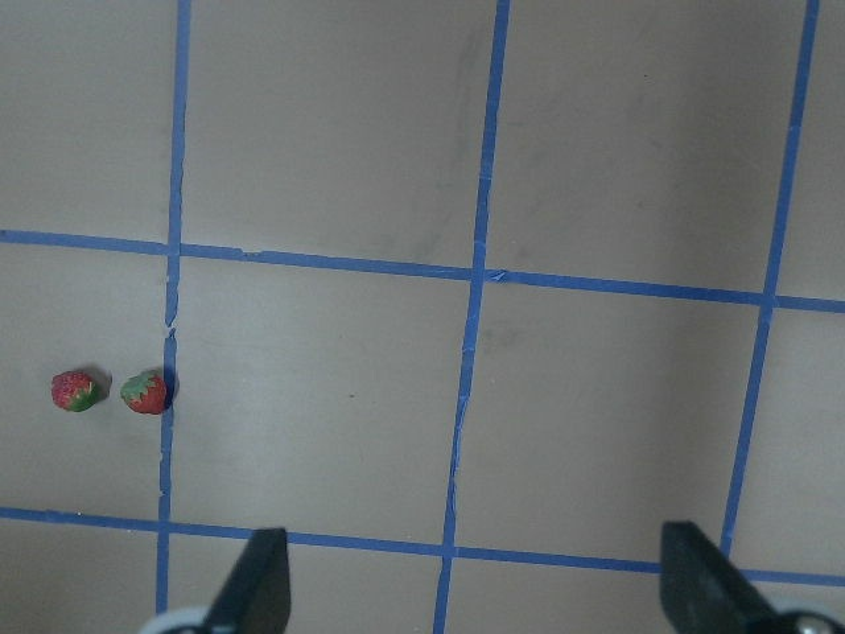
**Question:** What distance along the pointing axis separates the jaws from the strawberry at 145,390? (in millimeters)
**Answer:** about 315 millimeters

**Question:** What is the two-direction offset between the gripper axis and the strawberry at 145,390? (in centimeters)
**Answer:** 23.4 centimeters to the left and 3.1 centimeters down

